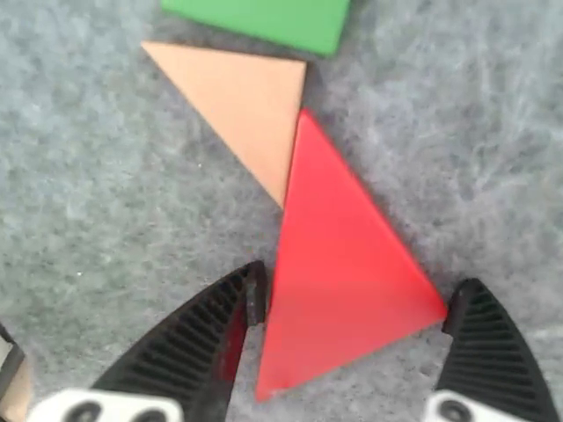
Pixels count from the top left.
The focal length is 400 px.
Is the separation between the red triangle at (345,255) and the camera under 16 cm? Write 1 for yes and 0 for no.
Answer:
1
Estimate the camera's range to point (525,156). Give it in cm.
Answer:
Roughly 9.3 cm.
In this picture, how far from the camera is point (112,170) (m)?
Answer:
Approximately 0.104 m.
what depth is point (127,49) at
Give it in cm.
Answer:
That's 9.0 cm.
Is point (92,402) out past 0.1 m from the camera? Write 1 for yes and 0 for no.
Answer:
0
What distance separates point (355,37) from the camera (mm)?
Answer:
I'd estimate 85 mm.
